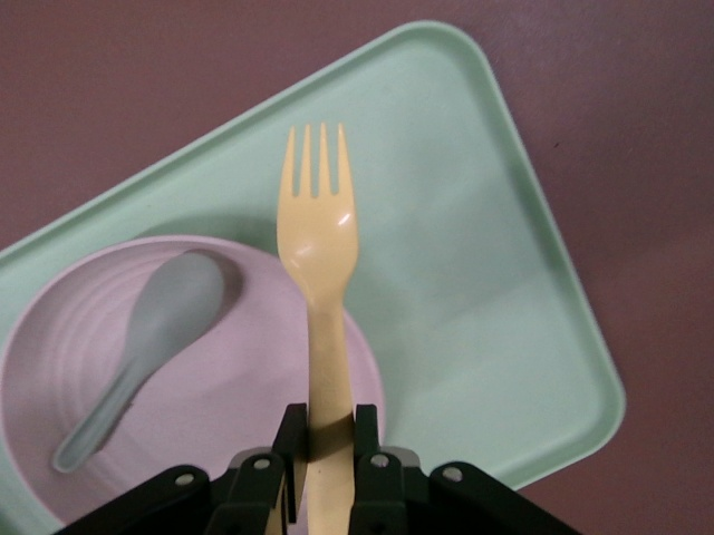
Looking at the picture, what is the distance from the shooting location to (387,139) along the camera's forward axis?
0.726ft

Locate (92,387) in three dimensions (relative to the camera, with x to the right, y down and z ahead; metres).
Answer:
(-0.150, 0.066, 0.240)

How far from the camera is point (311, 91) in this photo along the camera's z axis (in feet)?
0.705

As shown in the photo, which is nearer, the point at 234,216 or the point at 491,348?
the point at 234,216

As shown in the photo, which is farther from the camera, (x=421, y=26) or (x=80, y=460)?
(x=80, y=460)

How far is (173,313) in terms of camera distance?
0.682 ft

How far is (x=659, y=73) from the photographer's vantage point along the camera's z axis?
0.223 meters

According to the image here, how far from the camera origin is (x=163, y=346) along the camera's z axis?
0.704 ft

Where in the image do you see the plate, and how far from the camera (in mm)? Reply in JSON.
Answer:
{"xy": [245, 379], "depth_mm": 246}

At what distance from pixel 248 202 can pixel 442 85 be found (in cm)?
11.6

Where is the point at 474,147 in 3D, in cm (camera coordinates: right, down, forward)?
(6.0, -6.3, 22.4)

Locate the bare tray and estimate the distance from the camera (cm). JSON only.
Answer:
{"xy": [480, 290], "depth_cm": 24.4}

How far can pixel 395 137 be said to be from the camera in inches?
8.71

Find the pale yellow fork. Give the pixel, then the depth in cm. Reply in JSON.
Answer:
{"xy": [319, 245], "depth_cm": 15.2}

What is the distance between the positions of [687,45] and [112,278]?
319 millimetres

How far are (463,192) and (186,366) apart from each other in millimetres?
180

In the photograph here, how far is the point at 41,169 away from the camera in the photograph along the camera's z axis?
221 millimetres

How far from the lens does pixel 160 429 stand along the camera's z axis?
25.0cm

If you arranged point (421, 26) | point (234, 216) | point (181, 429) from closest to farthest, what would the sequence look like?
point (421, 26) → point (234, 216) → point (181, 429)

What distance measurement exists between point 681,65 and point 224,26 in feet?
0.767
